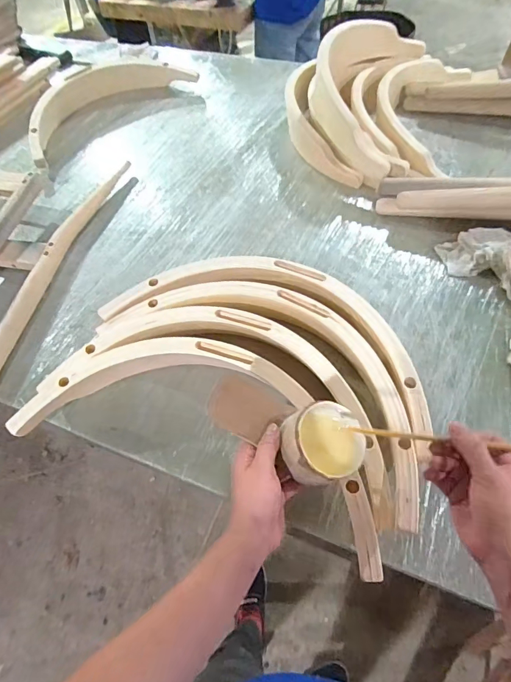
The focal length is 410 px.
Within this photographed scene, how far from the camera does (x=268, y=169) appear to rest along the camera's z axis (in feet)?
3.12

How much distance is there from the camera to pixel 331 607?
3.713 ft

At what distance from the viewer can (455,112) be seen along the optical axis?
0.98 m

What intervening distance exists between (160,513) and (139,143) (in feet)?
3.56

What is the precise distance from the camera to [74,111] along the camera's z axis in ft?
3.61

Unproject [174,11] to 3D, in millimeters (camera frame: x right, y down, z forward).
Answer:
(-309, -1260, 1568)

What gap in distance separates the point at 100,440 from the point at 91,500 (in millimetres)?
856

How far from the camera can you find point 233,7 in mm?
1559

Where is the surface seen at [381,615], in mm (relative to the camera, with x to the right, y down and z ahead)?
(345, 751, 1122)

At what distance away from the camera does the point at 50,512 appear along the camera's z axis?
52.03 inches

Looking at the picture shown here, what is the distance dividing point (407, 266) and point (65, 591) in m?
1.26

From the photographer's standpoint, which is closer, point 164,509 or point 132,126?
point 132,126

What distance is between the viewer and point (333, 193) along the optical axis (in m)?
0.88

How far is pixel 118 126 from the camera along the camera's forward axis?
1.13 meters

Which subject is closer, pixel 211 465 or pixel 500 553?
pixel 500 553

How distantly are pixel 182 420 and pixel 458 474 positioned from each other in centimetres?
38.0

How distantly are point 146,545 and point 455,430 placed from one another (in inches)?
45.22

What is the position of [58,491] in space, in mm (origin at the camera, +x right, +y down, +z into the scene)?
(-655, 500, 1362)

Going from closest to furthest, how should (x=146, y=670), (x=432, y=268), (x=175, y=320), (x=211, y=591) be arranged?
(x=146, y=670) < (x=211, y=591) < (x=175, y=320) < (x=432, y=268)

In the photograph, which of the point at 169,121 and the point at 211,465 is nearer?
the point at 211,465

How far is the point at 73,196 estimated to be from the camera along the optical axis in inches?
38.04

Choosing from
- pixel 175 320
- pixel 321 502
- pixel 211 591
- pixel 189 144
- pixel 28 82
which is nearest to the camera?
pixel 211 591

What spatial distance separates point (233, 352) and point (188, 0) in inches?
66.38
